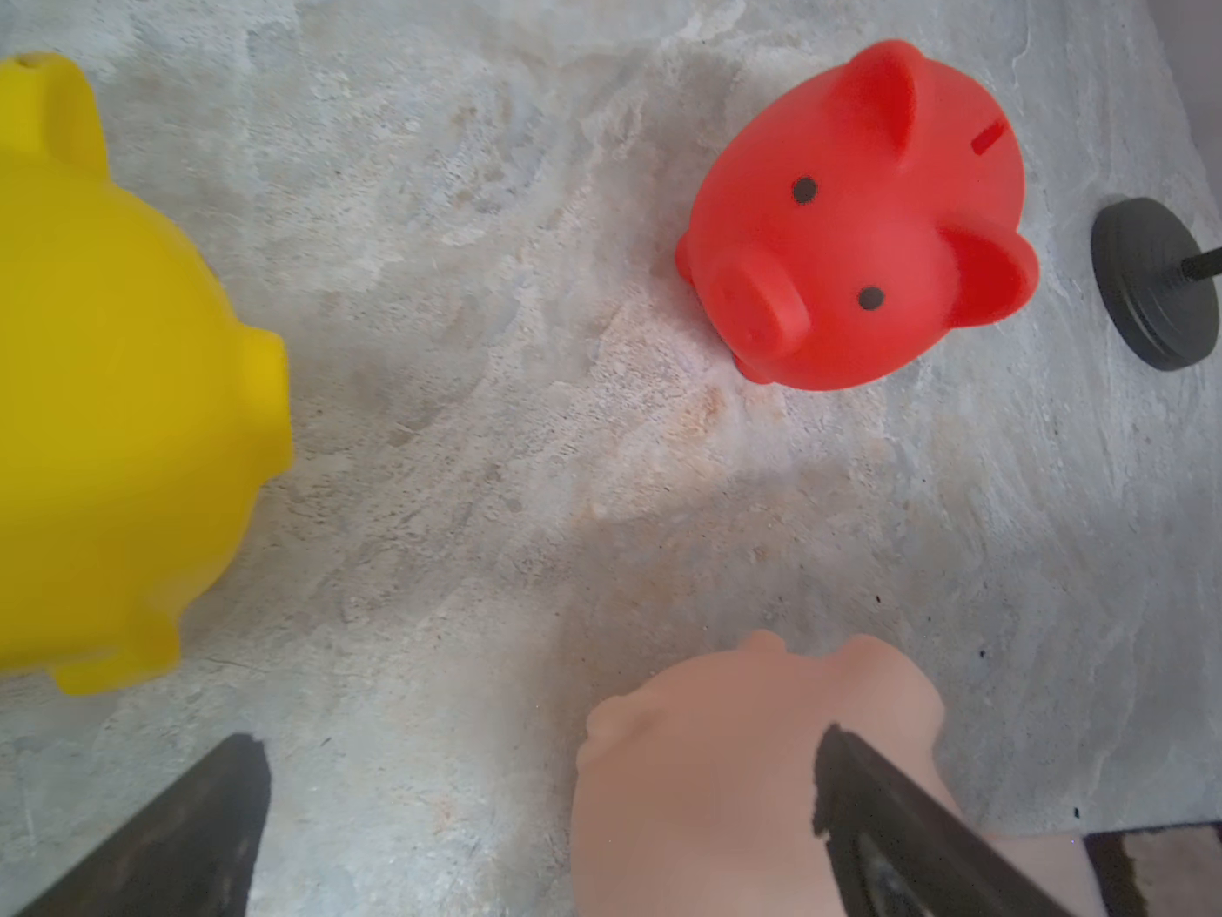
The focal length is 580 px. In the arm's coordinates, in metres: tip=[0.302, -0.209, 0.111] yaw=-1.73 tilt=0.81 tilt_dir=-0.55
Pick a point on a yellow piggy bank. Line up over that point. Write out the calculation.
Yellow piggy bank: at (16, 421)
Going straight down, the gripper lands at: (432, 672)
Offset right in the image ≈ -0.082 m
Offset up in the image ≈ 0.047 m
Image right, in the arm's axes = (cos(yaw), sin(yaw)) = (cos(-1.73), sin(-1.73)) = (-0.159, -0.987)
Image up, in the arm's axes = (-sin(yaw), cos(yaw)) = (0.987, -0.159)
Move = offset right * image right + offset up * image up = -0.082 * (-0.159, -0.987) + 0.047 * (0.987, -0.159) = (0.059, 0.073) m
New position = tip + move = (0.302, -0.209) + (0.059, 0.073) = (0.361, -0.136) m
Length of the move = sqrt(0.059^2 + 0.073^2) = 0.094 m
Lined up to begin with (within 0.02 m)? 0.094 >= 0.02, so no
